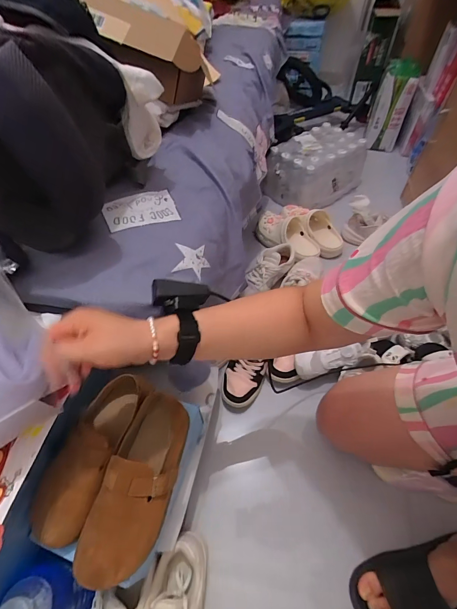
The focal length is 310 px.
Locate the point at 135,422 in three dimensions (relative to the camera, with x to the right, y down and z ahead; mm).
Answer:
(-145, 186, 488)

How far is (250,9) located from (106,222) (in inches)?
64.72

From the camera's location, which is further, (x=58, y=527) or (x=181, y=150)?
(x=181, y=150)

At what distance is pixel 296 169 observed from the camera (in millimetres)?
1176

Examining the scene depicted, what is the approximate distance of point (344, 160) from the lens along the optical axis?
116.4 cm

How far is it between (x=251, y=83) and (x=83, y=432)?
112.1cm

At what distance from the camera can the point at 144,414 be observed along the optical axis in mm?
497

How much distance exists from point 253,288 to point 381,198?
2.908 feet

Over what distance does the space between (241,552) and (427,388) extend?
1.043m

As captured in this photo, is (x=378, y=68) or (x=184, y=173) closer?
(x=184, y=173)

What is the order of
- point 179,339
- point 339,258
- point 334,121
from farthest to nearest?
1. point 334,121
2. point 339,258
3. point 179,339

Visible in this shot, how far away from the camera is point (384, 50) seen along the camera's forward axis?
164.8 centimetres

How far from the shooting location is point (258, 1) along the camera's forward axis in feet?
5.125

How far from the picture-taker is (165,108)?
728mm

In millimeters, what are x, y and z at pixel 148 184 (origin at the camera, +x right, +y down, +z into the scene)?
(-159, -240, 621)

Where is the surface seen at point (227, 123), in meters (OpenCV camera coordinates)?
(-0.003, -0.507, 0.871)

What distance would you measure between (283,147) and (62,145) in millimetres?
994

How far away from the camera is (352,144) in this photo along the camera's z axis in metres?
1.190

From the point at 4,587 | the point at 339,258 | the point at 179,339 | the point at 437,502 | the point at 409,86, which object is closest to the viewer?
the point at 179,339

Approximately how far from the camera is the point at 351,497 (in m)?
0.671

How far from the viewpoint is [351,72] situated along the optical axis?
2015mm

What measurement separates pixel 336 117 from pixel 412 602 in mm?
1932

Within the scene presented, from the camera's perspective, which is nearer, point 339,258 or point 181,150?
point 181,150
